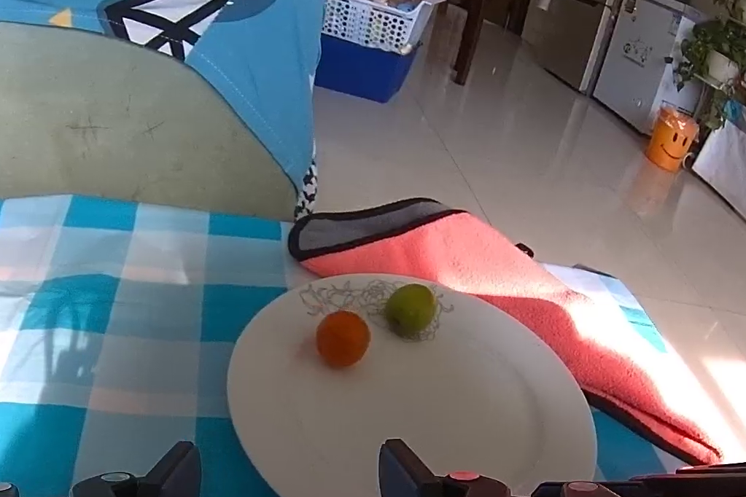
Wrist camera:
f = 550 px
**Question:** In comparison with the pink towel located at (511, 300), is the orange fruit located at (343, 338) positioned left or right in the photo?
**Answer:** left

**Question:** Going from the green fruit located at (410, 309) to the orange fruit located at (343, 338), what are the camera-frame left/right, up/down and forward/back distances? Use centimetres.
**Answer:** left: 4.2 cm, down: 1.6 cm, back: 2.4 cm

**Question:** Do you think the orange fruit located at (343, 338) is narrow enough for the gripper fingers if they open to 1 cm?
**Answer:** no

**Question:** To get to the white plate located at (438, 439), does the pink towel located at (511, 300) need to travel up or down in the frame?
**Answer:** down

